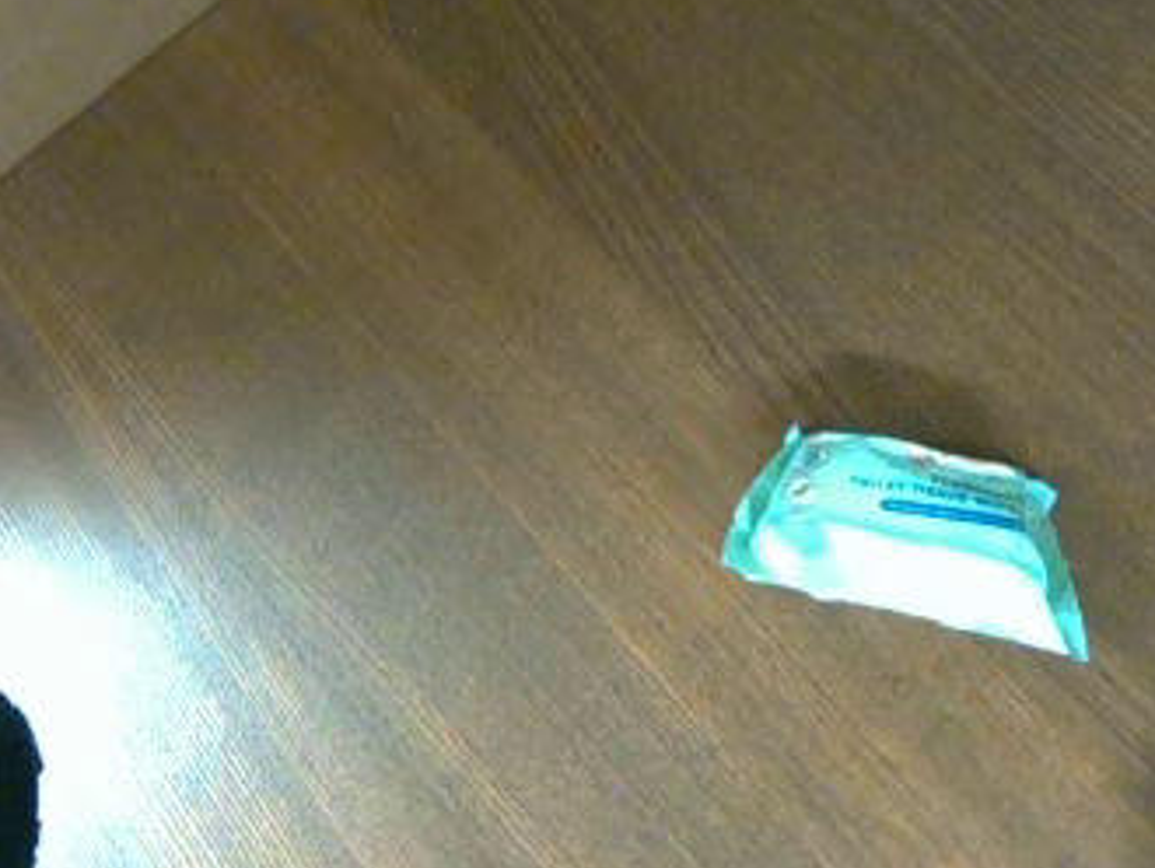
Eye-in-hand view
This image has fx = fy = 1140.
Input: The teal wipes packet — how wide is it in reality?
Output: 0.057 m
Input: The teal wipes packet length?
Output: 0.112 m
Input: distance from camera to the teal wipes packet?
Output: 0.390 m
